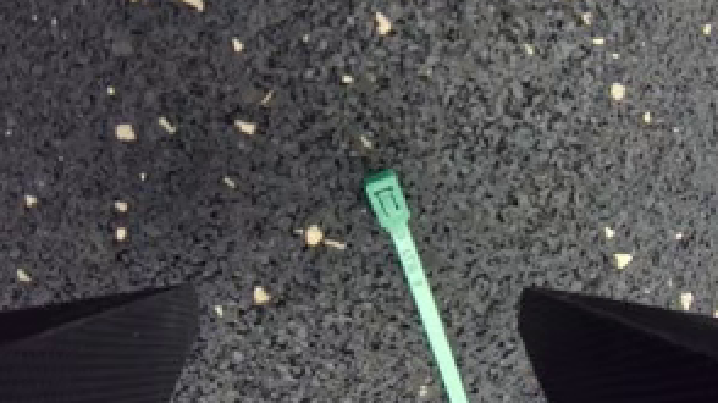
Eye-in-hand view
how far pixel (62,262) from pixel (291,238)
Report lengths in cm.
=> 6.7 centimetres
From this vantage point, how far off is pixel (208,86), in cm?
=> 13.7 centimetres
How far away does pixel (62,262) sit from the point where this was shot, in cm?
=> 14.1 centimetres
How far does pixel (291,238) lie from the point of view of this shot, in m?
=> 0.144 metres
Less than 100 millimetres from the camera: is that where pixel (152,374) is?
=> Yes
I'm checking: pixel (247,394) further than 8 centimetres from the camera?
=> Yes
